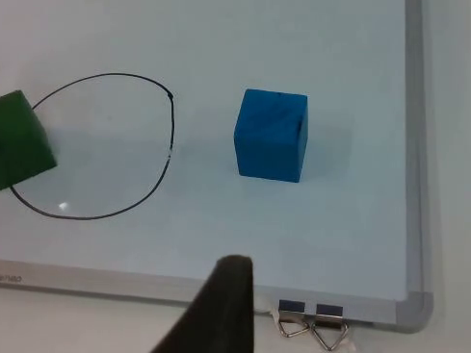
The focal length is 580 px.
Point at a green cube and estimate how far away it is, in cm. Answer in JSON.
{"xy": [11, 148], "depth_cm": 43.8}
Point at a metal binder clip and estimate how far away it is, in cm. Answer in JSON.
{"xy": [291, 310], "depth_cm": 39.4}
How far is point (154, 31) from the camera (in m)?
0.59
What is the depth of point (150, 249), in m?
0.43
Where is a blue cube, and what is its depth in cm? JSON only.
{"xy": [272, 122], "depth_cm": 43.5}
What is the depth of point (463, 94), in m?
0.52
